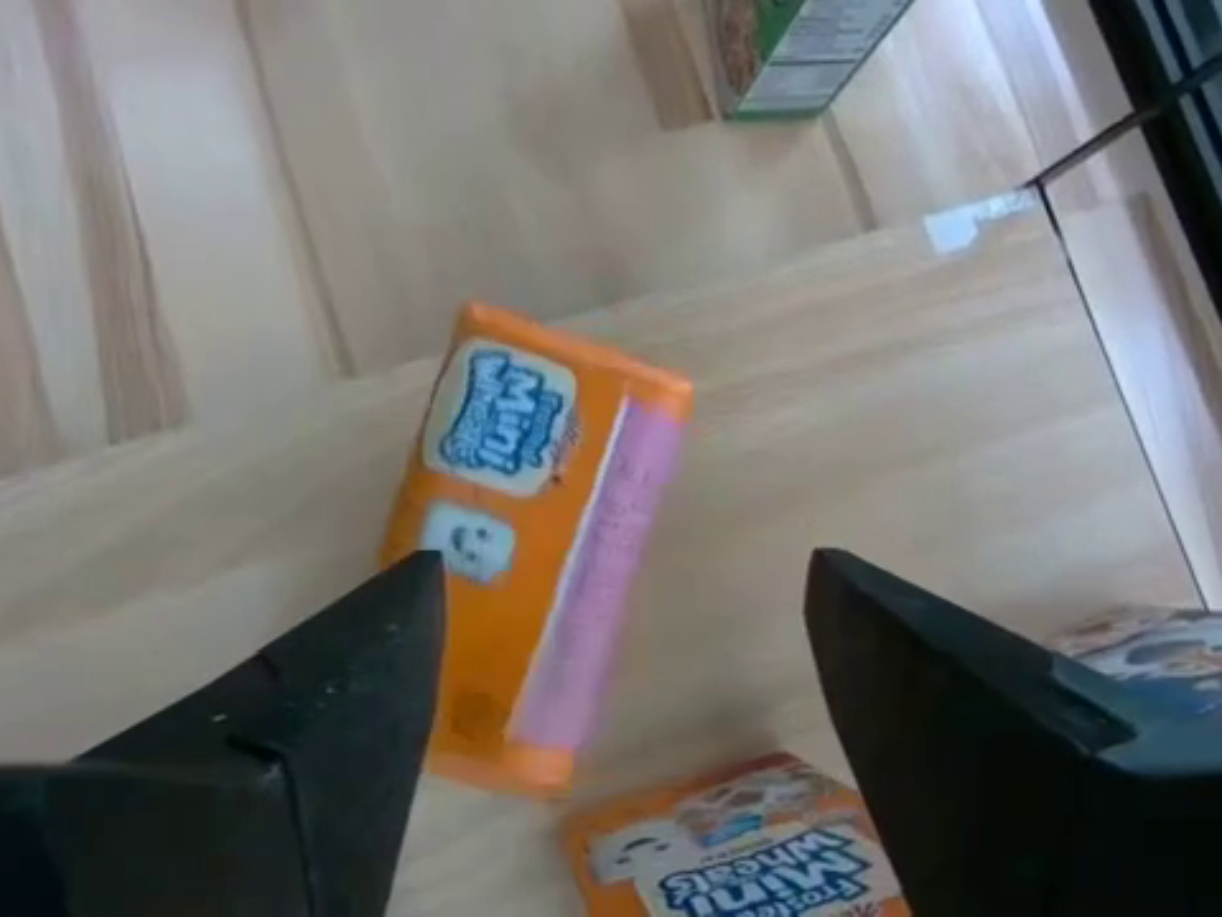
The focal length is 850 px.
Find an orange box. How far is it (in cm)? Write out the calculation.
Position in the image: (533, 538)
Endpoints: (441, 775), (581, 338)
Size in pixels = √((581 - 441)² + (775 - 338)²) = 459 px
Actual size ≈ 7.0 cm
Distance = focal length · actual size / size in pixels = 850 · 7.0 / 459 = 13.0 cm
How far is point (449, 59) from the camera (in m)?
0.319
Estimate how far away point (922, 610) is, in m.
0.087
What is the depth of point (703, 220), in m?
0.323
